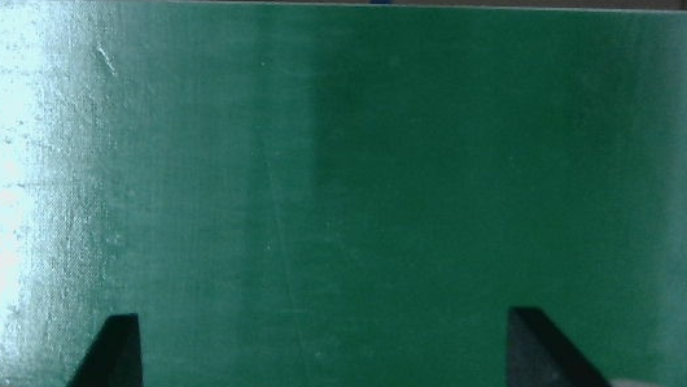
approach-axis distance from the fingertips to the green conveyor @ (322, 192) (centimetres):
7
